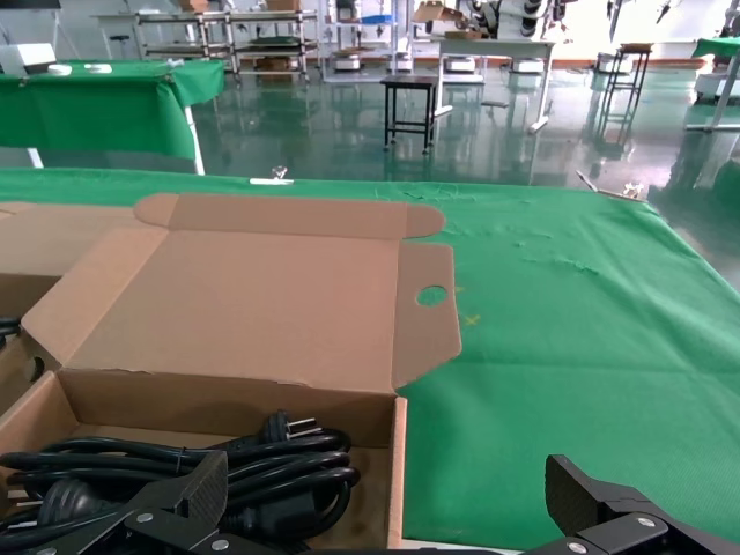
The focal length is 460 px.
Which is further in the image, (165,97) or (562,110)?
(562,110)

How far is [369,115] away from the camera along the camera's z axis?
3769 millimetres

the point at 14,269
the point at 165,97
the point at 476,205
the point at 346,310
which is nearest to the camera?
the point at 346,310

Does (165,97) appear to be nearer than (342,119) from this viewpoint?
Yes

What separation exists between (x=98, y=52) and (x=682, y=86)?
653.6 cm

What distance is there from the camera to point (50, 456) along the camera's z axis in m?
0.248

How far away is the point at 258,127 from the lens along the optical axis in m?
3.559

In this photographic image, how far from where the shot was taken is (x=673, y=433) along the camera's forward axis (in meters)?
0.318

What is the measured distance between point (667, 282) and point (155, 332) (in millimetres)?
496

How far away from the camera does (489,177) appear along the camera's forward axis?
8.449ft

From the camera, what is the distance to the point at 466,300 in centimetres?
45.8

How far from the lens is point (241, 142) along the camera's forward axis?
3.245m

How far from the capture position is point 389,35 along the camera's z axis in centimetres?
477.8

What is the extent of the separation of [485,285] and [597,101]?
422.6 centimetres

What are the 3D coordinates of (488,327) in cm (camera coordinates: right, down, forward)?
(10.8, 4.5, 42.1)

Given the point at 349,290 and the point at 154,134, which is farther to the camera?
the point at 154,134

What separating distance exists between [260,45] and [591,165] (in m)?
3.801

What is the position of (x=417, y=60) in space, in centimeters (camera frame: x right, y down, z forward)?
(48.0, -229.2, 471.9)

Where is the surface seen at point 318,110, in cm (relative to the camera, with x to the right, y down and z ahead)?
(-47.1, -148.7, 397.2)

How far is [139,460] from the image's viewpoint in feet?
0.842

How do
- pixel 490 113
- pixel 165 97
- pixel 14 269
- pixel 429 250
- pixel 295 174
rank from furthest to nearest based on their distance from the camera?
pixel 490 113 > pixel 295 174 > pixel 165 97 > pixel 14 269 > pixel 429 250

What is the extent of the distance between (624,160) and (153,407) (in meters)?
3.076

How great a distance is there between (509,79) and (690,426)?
4897 mm
